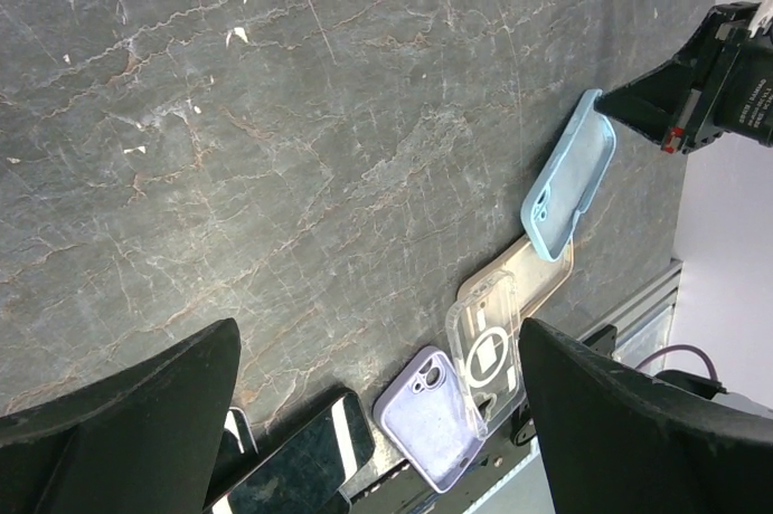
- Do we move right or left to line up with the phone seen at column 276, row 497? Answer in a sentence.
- Relative to the gripper, the phone seen at column 276, row 497 is on the left.
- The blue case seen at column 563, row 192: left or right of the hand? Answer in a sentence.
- The blue case seen at column 563, row 192 is positioned to the gripper's right.
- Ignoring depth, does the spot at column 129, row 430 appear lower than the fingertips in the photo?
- Yes.
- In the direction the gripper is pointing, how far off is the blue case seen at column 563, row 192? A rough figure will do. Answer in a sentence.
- Along where the gripper points, the separation between its tips and the blue case seen at column 563, row 192 is 25 cm.
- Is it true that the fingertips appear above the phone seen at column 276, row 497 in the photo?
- Yes.
